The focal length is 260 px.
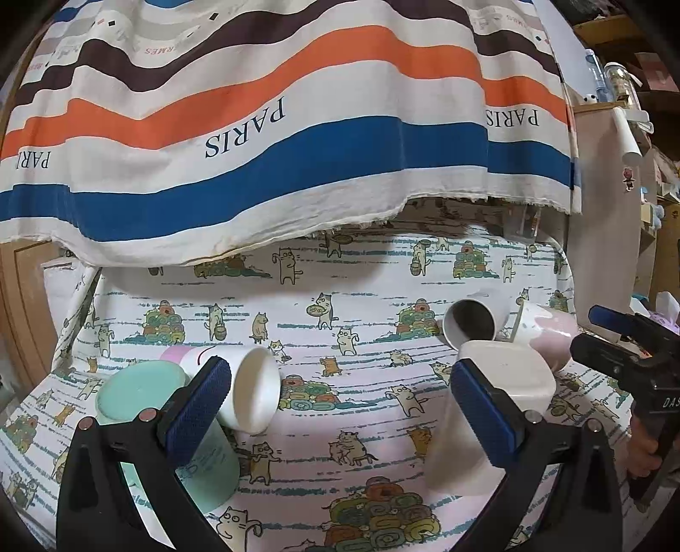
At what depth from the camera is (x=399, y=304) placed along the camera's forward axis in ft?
1.292

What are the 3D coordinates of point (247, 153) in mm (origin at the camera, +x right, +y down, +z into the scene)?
(-106, -152, 264)

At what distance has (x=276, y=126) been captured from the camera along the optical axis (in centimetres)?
24.4

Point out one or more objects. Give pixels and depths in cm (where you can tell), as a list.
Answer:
- grey cup (468,324): 38.1 cm
- pink mug (548,334): 24.5 cm
- wooden cabinet (604,204)
- cat-print tablecloth (340,360): 32.8 cm
- beige cup (505,381)
- mint cup (140,394): 11.4 cm

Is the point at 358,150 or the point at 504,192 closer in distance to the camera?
the point at 358,150

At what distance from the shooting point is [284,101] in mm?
239

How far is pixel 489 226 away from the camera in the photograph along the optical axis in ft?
1.709

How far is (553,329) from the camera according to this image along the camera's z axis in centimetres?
24.2

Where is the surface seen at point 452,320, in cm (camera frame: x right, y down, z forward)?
(17.3, 5.6, 36.6)

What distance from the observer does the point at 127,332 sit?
0.999 feet

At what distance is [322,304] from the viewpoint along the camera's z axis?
0.372 meters

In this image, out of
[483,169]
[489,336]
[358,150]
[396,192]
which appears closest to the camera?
[358,150]

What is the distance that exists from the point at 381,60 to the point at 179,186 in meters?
0.288

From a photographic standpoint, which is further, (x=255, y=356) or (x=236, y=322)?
(x=236, y=322)

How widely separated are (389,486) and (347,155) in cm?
29.3

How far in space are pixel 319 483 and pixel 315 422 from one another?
69 mm

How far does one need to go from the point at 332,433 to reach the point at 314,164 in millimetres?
252

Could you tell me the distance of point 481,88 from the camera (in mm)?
273
